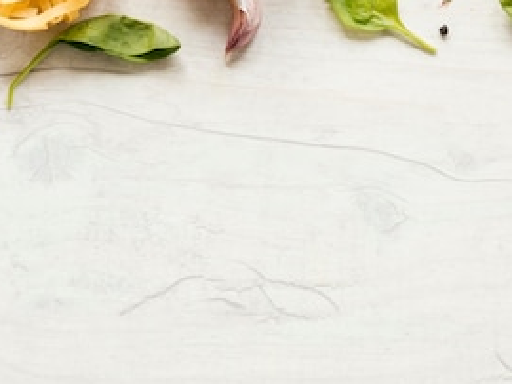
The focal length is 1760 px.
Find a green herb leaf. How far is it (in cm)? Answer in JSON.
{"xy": [105, 42], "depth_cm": 84.9}
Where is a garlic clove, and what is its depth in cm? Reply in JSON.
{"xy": [242, 18], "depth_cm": 84.3}
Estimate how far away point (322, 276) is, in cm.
85.8
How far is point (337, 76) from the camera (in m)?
0.86
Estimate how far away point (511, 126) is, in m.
0.86
